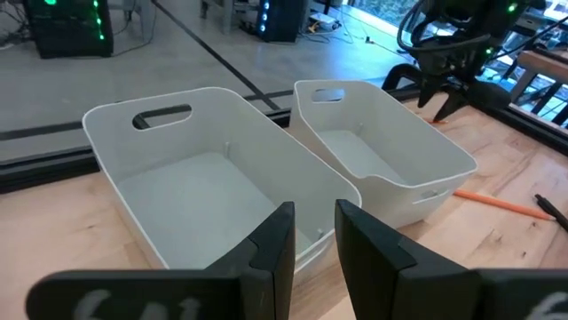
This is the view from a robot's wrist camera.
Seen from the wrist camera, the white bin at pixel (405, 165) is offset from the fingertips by fifteen centimetres right.
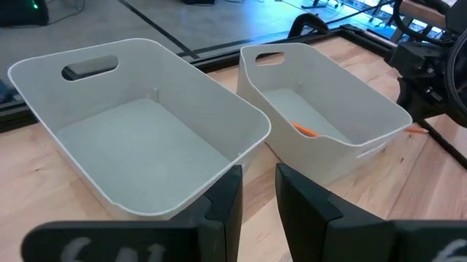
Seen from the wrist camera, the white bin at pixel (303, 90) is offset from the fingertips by ten centimetres right.
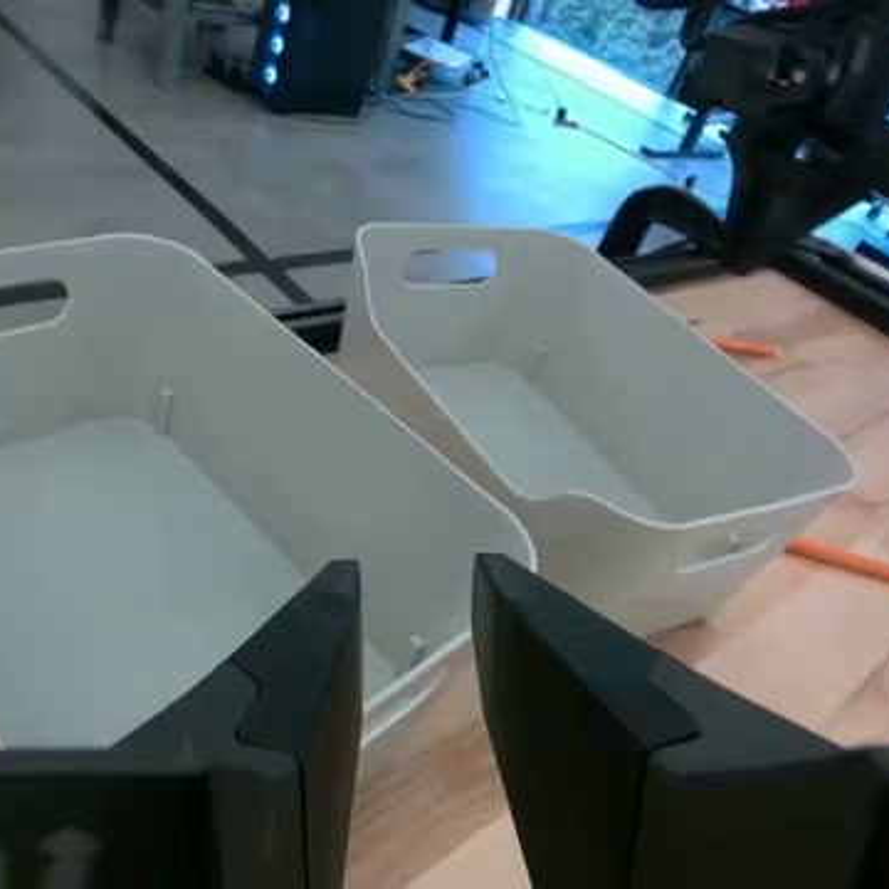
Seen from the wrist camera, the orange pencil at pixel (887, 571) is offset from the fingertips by twenty-six centimetres right.
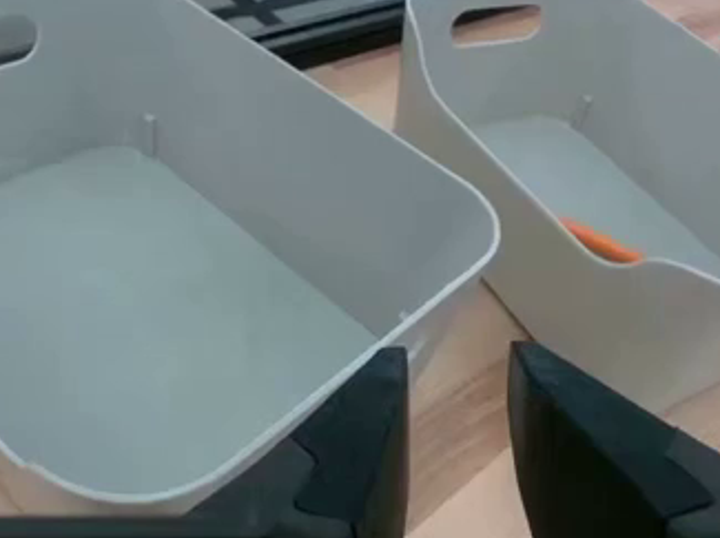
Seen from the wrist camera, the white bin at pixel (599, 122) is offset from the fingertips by ten centimetres right.
